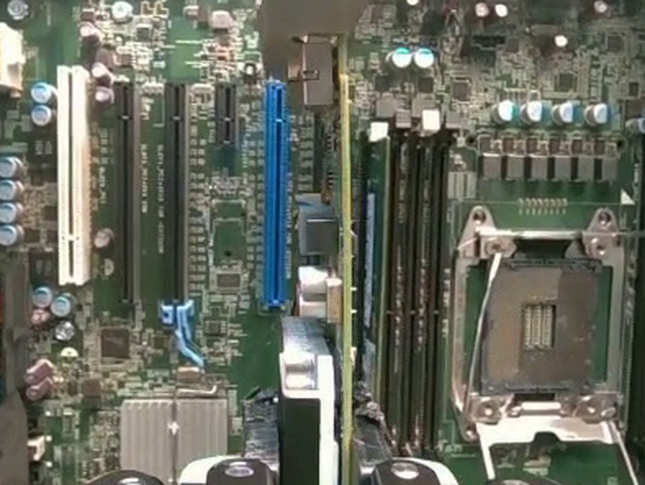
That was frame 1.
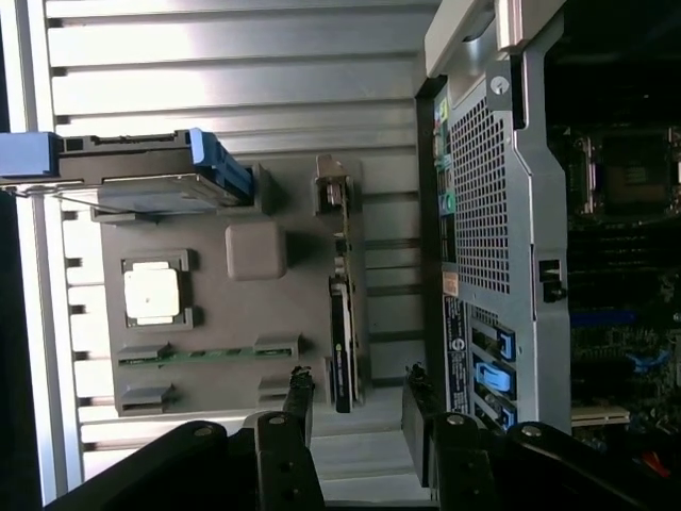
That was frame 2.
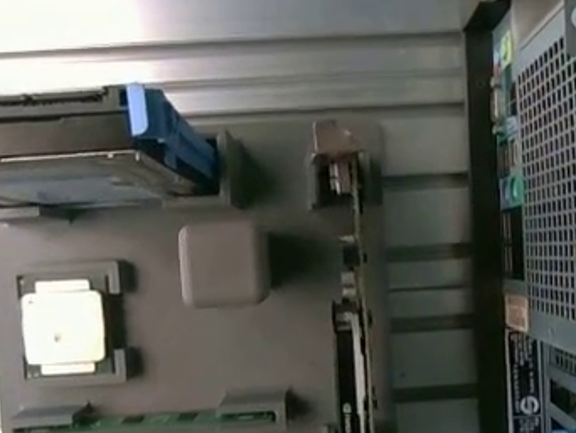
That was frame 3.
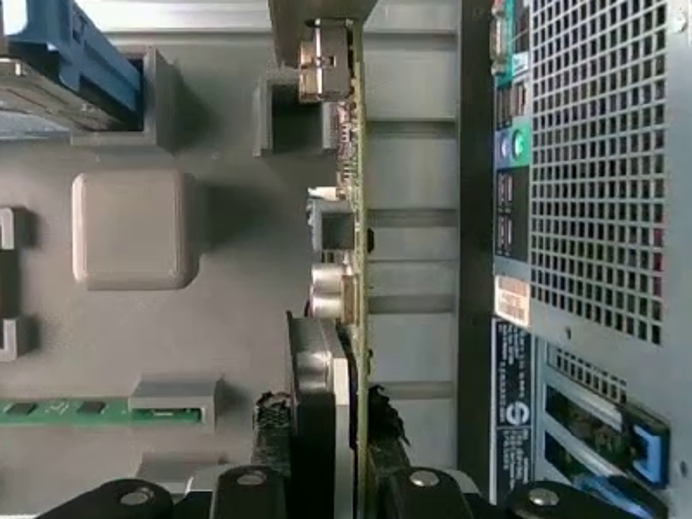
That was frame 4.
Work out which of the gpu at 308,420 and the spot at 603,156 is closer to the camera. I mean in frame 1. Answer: gpu at 308,420
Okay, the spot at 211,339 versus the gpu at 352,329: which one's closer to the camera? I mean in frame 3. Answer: gpu at 352,329
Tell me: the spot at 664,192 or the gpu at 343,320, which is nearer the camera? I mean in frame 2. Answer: gpu at 343,320
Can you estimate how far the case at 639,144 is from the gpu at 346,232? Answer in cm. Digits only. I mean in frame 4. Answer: 9.0
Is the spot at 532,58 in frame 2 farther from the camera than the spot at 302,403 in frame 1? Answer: yes
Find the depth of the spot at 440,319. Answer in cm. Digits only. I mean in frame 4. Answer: 31.8
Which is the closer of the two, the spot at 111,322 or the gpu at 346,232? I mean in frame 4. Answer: gpu at 346,232
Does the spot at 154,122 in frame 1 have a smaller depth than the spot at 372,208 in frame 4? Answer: yes
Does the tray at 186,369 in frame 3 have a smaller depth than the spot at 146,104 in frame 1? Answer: no
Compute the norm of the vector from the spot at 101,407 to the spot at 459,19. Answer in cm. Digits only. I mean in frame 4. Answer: 22.7
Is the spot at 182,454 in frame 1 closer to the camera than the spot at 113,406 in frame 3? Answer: yes
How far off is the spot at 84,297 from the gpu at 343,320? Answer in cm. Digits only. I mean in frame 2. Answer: 23.2
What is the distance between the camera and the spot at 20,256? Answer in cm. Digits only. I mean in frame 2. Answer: 36.3
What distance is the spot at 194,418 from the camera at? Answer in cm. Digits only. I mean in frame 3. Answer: 35.0
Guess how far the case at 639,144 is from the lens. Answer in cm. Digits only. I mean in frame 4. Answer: 18.5
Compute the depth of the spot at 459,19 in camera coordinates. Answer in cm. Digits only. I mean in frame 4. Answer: 29.4
